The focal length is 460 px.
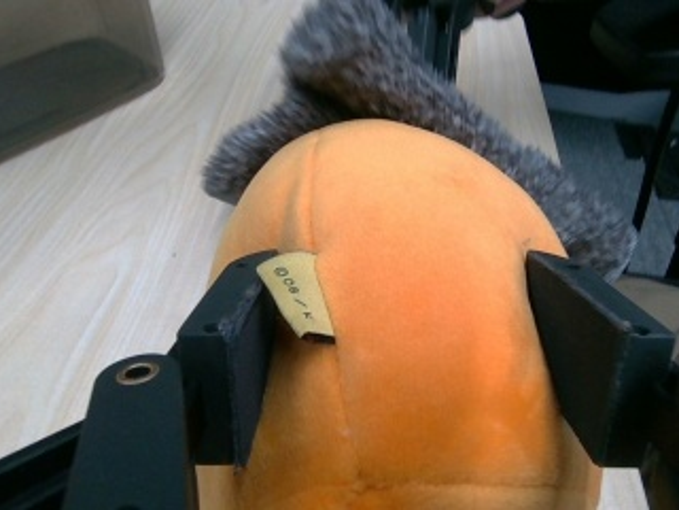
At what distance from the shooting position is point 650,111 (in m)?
1.31

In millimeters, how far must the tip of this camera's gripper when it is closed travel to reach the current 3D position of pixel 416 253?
26

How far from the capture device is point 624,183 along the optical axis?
120.5 centimetres

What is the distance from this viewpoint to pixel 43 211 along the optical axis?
26.5 cm

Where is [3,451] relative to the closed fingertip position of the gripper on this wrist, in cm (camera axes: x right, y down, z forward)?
(-14.3, 6.7, 6.7)

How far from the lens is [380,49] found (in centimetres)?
15.3

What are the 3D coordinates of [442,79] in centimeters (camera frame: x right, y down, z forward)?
(3.7, -6.3, 16.4)

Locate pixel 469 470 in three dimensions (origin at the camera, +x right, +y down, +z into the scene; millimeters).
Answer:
(22, 36, 75)

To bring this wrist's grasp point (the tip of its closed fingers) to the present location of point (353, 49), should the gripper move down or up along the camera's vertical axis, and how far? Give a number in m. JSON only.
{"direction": "up", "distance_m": 0.076}

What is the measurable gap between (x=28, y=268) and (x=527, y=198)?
0.24 m

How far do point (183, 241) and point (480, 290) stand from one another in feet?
0.64

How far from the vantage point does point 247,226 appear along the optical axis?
11.9cm

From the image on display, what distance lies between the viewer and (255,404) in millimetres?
82

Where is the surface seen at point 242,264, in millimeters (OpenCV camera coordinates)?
(-20, 2, 96)

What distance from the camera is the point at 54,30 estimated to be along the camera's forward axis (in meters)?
0.36

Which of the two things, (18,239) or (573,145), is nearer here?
(18,239)

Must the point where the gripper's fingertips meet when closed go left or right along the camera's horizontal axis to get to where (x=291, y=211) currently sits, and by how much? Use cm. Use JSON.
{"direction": "left", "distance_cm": 2.5}

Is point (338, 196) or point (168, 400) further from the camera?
point (338, 196)

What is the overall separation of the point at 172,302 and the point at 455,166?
160mm

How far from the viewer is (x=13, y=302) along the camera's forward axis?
22.5cm

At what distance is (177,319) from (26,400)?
2.56 inches

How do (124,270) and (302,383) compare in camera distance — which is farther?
(124,270)

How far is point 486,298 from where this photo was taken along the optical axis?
8.5cm

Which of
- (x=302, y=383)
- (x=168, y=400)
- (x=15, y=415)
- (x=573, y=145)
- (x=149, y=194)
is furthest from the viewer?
(x=573, y=145)

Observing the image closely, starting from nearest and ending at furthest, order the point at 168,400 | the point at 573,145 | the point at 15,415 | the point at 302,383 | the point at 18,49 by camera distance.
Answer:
1. the point at 168,400
2. the point at 302,383
3. the point at 15,415
4. the point at 18,49
5. the point at 573,145

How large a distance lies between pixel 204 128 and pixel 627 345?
0.966ft

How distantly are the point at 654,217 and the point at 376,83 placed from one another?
1.25 meters
